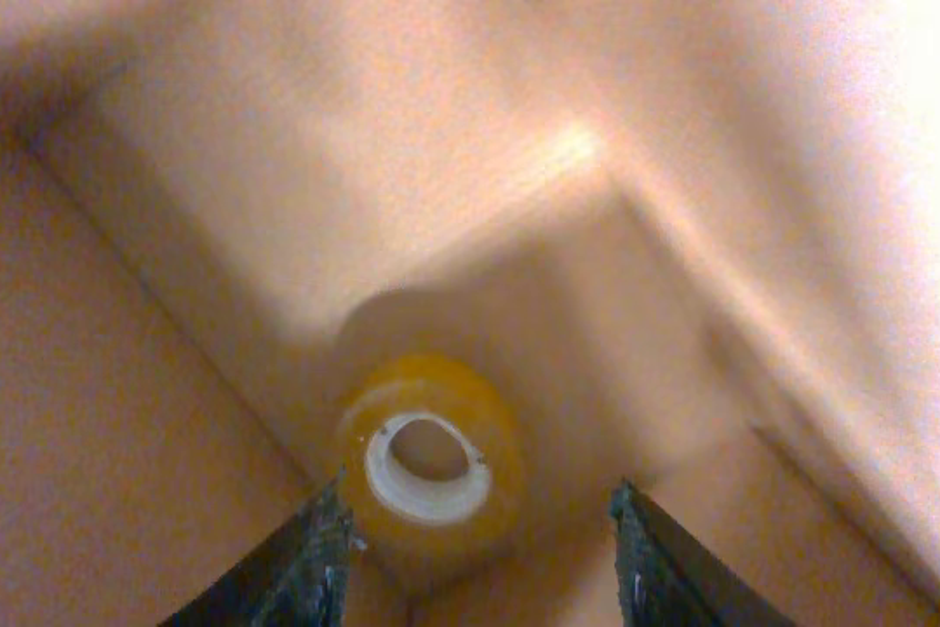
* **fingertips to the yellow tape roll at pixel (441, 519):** 3.3 inches
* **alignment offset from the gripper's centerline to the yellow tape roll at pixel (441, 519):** left: 0.5 inches, down: 2.3 inches
